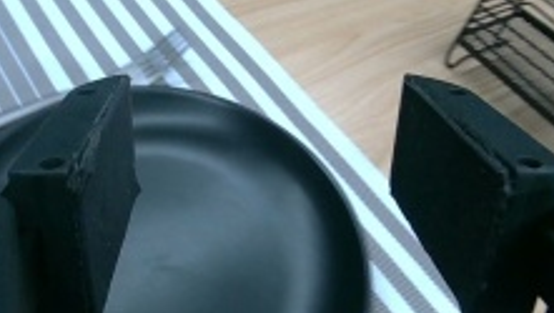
Q1. which is nearer, pixel (274,251) or pixel (53,68)
A1. pixel (274,251)

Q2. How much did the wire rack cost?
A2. The photo can't show what the rack cost.

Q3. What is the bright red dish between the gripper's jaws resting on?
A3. The dish is black, not red; it's on a striped cloth or mat.

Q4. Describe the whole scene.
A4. A black, round dish sits on a grey and white striped mat over a light wood-look surface, with a fork lying beyond it. Part of a black wire rack is visible at the upper right. Two dark gripper jaws reach in from the left and right sides.

Q5. Could you estimate how far the plate at (241,276) is from the camera? Roughly is fine.
A5. 283 mm

